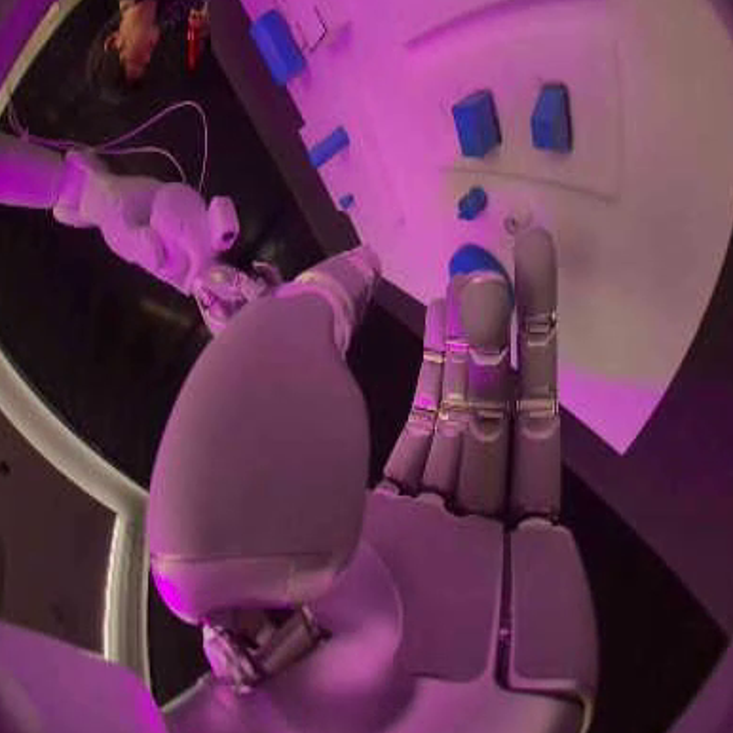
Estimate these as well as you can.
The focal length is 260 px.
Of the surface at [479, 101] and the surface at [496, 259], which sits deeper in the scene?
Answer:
the surface at [496, 259]
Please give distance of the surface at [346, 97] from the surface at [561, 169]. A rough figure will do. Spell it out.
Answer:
eighteen centimetres
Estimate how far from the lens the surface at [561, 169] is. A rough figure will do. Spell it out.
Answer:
eight centimetres
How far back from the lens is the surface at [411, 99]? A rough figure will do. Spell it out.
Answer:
twelve centimetres
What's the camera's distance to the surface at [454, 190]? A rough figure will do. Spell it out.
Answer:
fifteen centimetres
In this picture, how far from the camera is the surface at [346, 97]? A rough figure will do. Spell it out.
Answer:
seventeen centimetres
